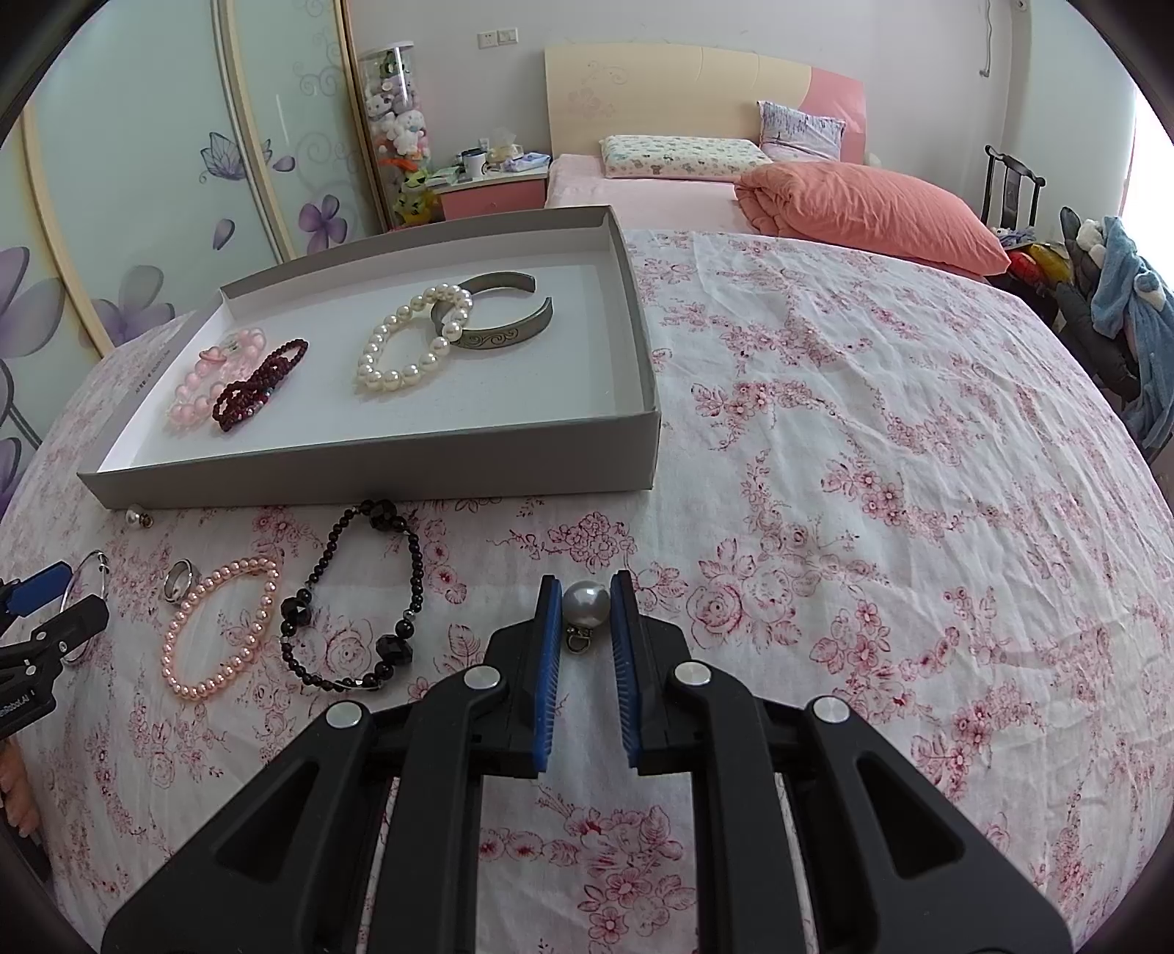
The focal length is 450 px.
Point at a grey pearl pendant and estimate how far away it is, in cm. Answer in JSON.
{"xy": [585, 601], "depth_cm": 12.1}
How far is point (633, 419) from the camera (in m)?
0.125
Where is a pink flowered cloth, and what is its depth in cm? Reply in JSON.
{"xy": [899, 508], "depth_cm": 14.1}
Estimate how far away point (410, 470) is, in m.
0.137
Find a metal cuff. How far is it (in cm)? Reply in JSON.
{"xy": [503, 336], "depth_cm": 20.7}
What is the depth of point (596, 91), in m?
1.410
